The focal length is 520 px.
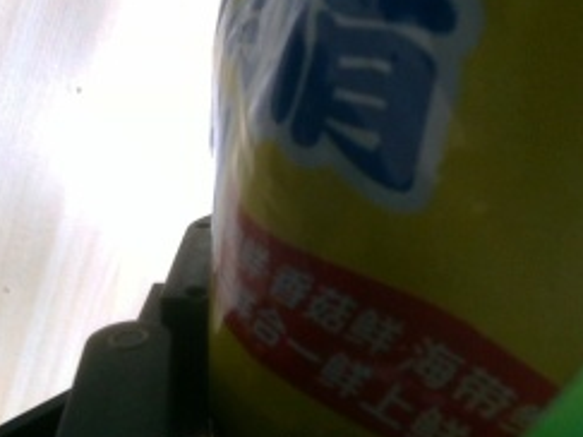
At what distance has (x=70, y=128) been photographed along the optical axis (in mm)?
226

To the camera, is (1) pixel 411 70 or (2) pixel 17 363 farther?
(2) pixel 17 363

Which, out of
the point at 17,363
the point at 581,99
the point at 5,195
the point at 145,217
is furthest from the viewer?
the point at 145,217

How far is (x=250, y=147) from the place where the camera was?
0.06m

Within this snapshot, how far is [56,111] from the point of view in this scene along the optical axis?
21.4cm

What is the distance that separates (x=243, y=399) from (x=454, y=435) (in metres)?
0.03

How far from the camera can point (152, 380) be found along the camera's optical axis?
0.226 ft

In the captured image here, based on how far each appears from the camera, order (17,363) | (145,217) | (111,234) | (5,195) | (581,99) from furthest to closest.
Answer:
1. (145,217)
2. (111,234)
3. (17,363)
4. (5,195)
5. (581,99)

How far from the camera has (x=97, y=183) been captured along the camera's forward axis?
25.6cm

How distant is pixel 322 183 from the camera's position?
0.183 feet

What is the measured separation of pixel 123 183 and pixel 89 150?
0.04 meters

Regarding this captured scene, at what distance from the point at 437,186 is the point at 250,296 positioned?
2.6 cm

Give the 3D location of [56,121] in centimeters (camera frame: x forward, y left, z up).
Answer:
(21.6, 10.0, 4.1)

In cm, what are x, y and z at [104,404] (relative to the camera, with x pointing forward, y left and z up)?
(6.4, 2.3, -2.3)

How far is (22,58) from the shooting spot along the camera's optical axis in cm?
18.9

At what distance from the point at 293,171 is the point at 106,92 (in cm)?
21.4

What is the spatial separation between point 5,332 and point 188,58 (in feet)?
0.59

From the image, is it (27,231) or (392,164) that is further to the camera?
(27,231)

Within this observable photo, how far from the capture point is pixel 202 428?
0.08 metres

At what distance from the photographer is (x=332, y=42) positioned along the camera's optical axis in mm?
53

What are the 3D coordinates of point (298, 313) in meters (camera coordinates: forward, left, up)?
(0.060, -0.001, -0.011)

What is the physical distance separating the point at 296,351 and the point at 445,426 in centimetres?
1.8

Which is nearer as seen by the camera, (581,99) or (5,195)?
(581,99)
